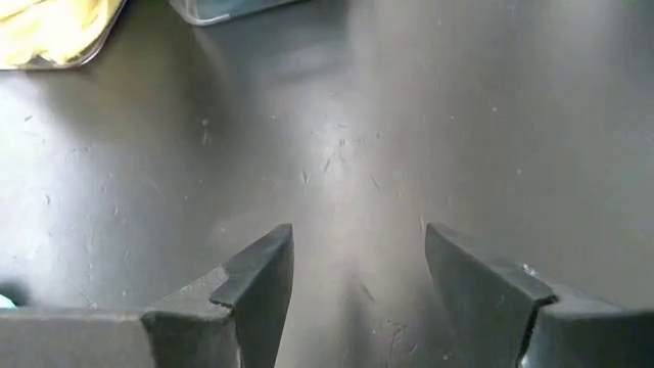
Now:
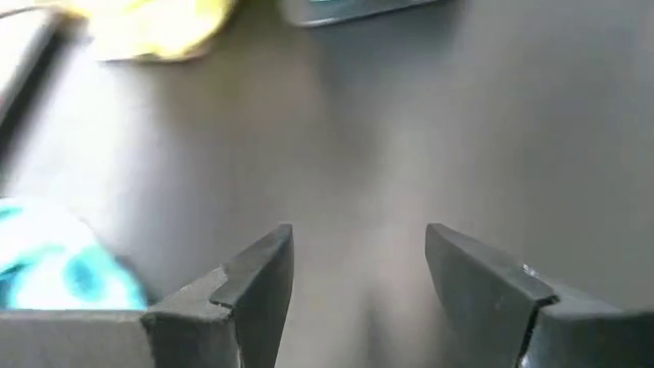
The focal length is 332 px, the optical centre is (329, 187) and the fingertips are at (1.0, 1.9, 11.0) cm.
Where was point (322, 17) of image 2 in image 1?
[218, 14]
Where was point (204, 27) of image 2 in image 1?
[92, 30]
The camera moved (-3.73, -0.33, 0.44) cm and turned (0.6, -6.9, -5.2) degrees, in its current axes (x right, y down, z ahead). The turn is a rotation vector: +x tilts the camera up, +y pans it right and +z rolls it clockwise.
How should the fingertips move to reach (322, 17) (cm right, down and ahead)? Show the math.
In image 1: (218, 14)
Lens distortion: small
Corrected for the turn = (218, 14) rotated by (-0.6, 6.9, 5.2) degrees = (277, 16)
Parallax in x = 277 - 322 = -45 px
Pixels from centre = 277 - 329 = -52 px
Depth = (focal length · move right - pixels from centre · move ahead) / parallax = (332 · (-3.73) - (-52) · 0.44) / (-45) = (-1238.36 - (-22.88)) / (-45) = -1215.48 / (-45) = 27.0 cm
Right of the camera = (x - centre x) · depth / focal length = (322 - 329) · 27.0 / 332 = -0.6 cm
Down from the camera = (y - centre y) · depth / focal length = (17 - 187) · 27.0 / 332 = -13.8 cm
From the fingertips = (right, down, depth) - fingertips = (-0.6, -13.8, 27.0) - (1.0, 1.9, 11.0) = (-1.6, -15.7, 16.0) cm
Would the fingertips close on that exact spot? no
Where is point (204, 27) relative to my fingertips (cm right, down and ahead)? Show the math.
In image 1: (92, 30)
Lens distortion: small
Corrected for the turn = (92, 30) rotated by (-0.6, 6.9, 5.2) degrees = (162, 28)
Parallax in x = 162 - 204 = -42 px
Pixels from centre = 162 - 329 = -167 px
Depth = (focal length · move right - pixels from centre · move ahead) / parallax = (332 · (-3.73) - (-167) · 0.44) / (-42) = (-1238.36 - (-73.48)) / (-42) = -1164.88 / (-42) = 27.7 cm
Right of the camera ≈ -10.5 cm
Down from the camera ≈ -13.5 cm
From the fingertips = (right, down, depth) - fingertips = (-10.5, -13.5, 27.7) - (1.0, 1.9, 11.0) = (-11.5, -15.4, 16.7) cm
Would the fingertips close on that exact spot? no
